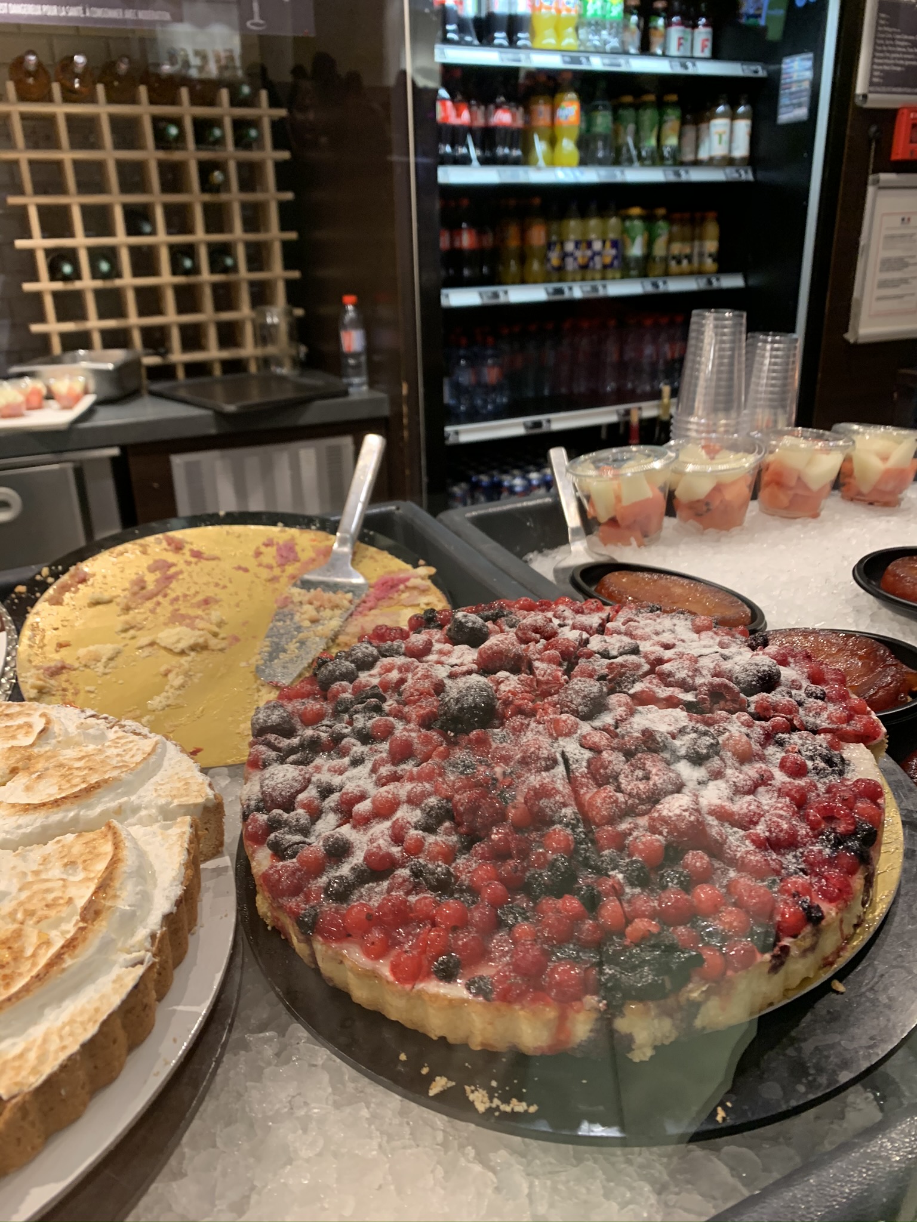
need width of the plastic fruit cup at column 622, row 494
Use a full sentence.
The breadth of the plastic fruit cup at column 622, row 494 is about 8.7 centimeters.
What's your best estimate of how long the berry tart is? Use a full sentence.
Taking its longest dimension, the berry tart measures about 27.9 centimeters.
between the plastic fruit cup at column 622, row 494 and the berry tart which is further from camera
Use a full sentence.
Looking at the plastic fruit cup at column 622, row 494 and the berry tart, the one further back is the plastic fruit cup.
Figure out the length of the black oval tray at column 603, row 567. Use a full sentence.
Judging from the image, the black oval tray at column 603, row 567 is about 13.2 centimeters long.
